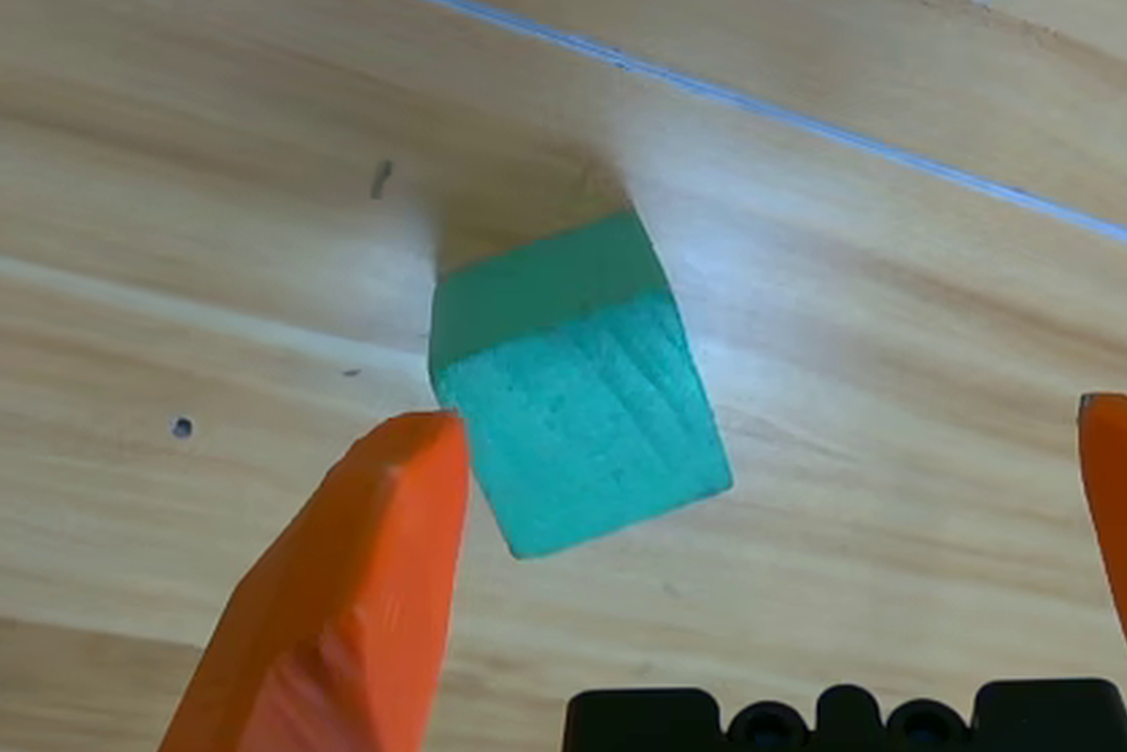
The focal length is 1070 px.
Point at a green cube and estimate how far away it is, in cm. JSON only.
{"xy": [559, 340], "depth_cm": 16.6}
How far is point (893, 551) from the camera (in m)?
0.250
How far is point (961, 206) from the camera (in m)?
0.214
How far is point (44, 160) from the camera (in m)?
0.177
